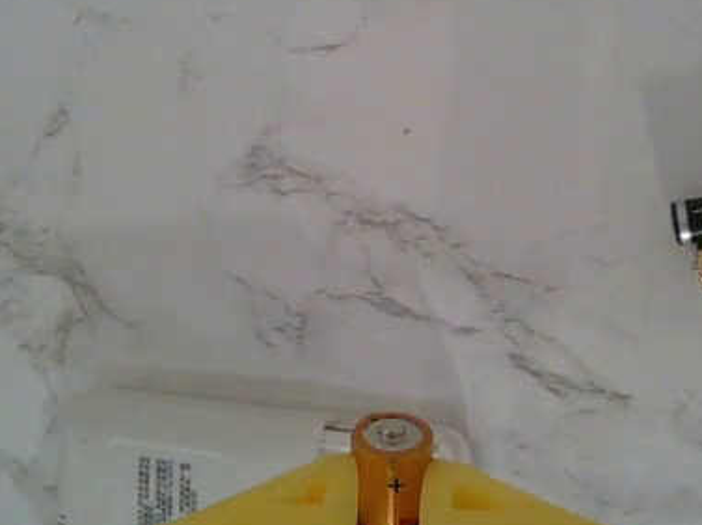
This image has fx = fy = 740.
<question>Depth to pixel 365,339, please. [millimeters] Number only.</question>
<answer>201</answer>
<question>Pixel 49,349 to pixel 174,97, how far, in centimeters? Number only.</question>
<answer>10</answer>
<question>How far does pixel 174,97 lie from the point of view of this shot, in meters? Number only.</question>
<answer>0.23</answer>
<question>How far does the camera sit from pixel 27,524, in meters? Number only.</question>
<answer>0.26</answer>
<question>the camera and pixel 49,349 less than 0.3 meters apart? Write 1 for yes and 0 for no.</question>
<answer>1</answer>
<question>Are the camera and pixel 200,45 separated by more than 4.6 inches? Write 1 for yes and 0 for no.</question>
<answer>1</answer>
